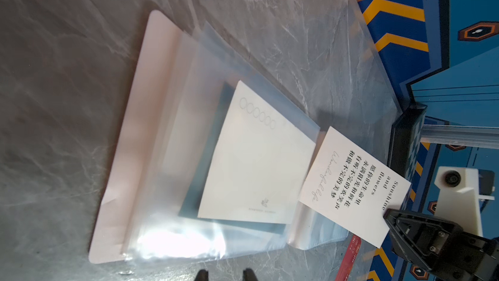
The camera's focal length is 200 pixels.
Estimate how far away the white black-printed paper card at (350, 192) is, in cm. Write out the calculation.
Real size: about 9.5 cm
Edge pixels: (334, 222), (372, 156)
Apparent size = sqrt((372 - 334)^2 + (222 - 156)^2) = 76 px
Depth = focal length * real size / apparent size = 200 * 9.5 / 76 = 25.0 cm
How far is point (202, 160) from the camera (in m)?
0.158
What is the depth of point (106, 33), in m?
0.106
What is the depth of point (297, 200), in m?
0.224
